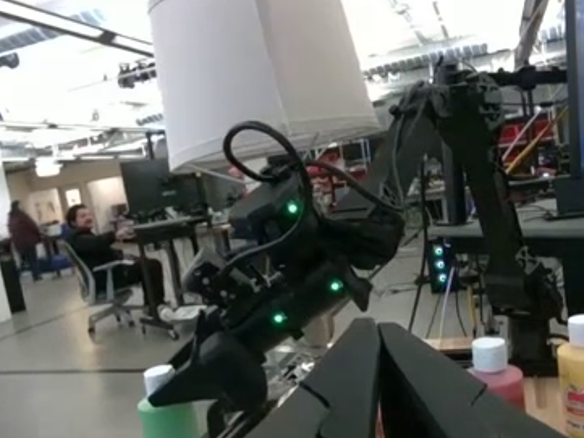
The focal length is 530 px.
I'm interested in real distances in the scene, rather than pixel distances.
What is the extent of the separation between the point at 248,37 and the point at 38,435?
259.4cm

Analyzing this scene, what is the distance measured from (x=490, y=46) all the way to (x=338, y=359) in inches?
187.49

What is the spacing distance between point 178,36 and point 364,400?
450 millimetres

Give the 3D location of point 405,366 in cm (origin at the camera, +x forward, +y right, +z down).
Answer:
(8.2, 1.8, 2.4)

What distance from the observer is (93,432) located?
2.35 m

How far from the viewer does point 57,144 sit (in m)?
5.08

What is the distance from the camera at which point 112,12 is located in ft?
13.05

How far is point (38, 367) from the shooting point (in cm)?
336.4

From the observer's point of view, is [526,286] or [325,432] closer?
[325,432]

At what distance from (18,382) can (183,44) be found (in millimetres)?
3319

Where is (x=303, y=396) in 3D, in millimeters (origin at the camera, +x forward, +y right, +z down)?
(71, 2, 25)

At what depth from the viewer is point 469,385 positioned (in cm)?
7.2

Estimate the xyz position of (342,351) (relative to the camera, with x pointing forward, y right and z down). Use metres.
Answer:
(0.088, 0.009, 0.023)

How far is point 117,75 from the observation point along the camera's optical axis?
5.01m

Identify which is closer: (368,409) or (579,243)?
(368,409)

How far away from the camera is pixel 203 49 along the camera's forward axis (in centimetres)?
45.3

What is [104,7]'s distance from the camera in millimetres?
3945

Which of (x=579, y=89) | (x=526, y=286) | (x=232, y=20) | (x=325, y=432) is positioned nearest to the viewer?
(x=325, y=432)

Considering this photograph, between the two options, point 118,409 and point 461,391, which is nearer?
point 461,391

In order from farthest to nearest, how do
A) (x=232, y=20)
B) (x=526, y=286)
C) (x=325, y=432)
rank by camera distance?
1. (x=526, y=286)
2. (x=232, y=20)
3. (x=325, y=432)

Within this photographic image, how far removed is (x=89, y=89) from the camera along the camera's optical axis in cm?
504.1

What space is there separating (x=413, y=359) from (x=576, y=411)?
15.86 inches

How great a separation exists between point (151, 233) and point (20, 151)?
2.33m
